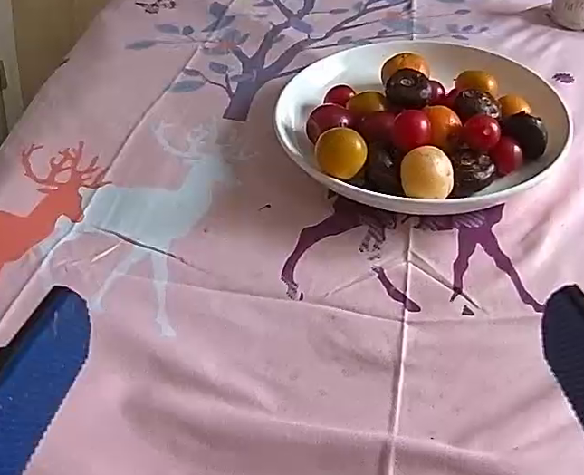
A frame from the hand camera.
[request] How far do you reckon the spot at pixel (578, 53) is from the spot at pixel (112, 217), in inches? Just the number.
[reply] 22
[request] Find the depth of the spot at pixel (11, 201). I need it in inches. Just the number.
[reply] 17
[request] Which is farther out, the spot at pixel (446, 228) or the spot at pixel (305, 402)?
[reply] spot at pixel (446, 228)
